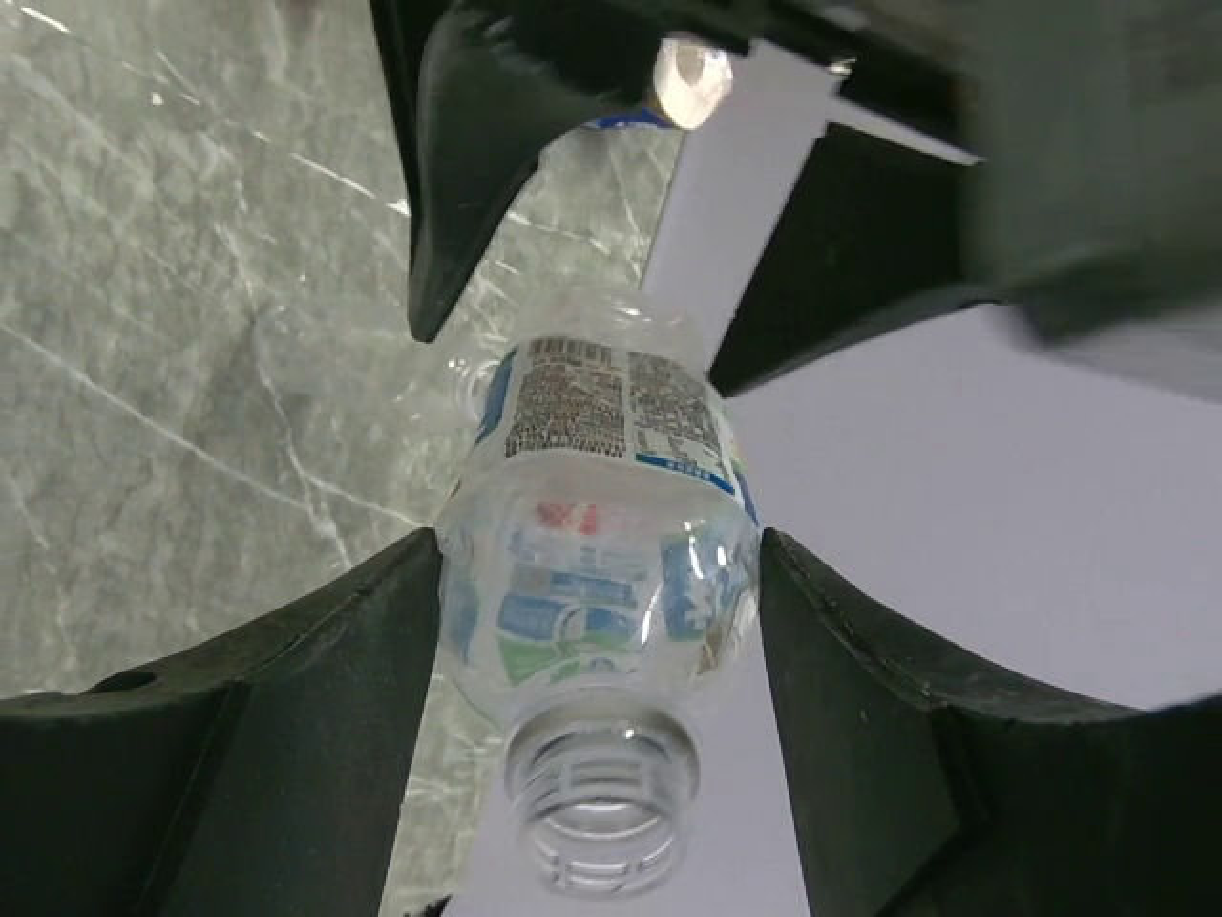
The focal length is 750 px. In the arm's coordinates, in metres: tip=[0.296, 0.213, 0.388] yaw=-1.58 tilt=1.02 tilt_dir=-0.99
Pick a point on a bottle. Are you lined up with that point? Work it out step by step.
Bottle: pixel (600, 533)
Spot straight below the gripper: (598, 547)
Offset right in the image ~ -0.012 m
Offset up in the image ~ 0.011 m
Image right, in the arm's axes = (cos(yaw), sin(yaw)) = (cos(-1.58), sin(-1.58)) = (-0.009, -1.000)
Image up, in the arm's axes = (-sin(yaw), cos(yaw)) = (1.000, -0.009)
Move = offset right * image right + offset up * image up = -0.012 * (-0.009, -1.000) + 0.011 * (1.000, -0.009) = (0.011, 0.012) m
Target = tip + move = (0.296, 0.213) + (0.011, 0.012) = (0.307, 0.225) m
Length of the move = sqrt(0.011**2 + 0.012**2) = 0.016 m
Lined up (within 0.02 m)? 0.016 < 0.02, so yes
